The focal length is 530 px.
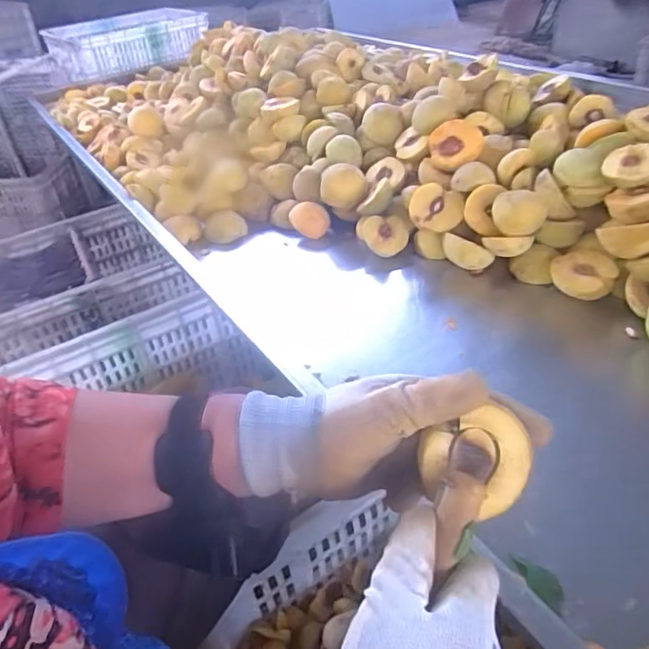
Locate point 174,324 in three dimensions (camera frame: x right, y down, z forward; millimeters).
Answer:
(-263, -1, 932)

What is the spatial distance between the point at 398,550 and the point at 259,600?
15.72 inches

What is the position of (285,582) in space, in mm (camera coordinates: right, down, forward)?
(-44, 286, 613)

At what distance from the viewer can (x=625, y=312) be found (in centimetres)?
62.7

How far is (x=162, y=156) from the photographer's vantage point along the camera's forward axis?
104.0cm

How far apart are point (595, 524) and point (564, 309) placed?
0.30m

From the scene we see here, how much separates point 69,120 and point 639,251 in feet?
4.07

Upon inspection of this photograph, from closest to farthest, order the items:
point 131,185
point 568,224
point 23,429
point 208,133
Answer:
point 23,429 < point 568,224 < point 131,185 < point 208,133

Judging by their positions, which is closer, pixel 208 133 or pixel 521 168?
pixel 521 168

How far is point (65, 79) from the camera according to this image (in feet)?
5.33

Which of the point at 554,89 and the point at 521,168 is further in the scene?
the point at 554,89

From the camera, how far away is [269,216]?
0.86 meters

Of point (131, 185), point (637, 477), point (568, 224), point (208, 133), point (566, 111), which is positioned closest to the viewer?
point (637, 477)

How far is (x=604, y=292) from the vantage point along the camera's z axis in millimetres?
628

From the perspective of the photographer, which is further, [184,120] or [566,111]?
[184,120]

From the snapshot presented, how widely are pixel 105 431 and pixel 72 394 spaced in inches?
1.43

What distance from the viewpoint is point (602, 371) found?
572 mm

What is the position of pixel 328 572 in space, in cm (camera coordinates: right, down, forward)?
(0.5, 29.3, 65.1)

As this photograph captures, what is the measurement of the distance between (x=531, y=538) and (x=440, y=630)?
8.40 inches

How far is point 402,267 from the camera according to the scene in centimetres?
74.1

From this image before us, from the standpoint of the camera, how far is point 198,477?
0.32 meters

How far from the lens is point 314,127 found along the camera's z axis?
906 mm

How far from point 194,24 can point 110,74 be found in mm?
338
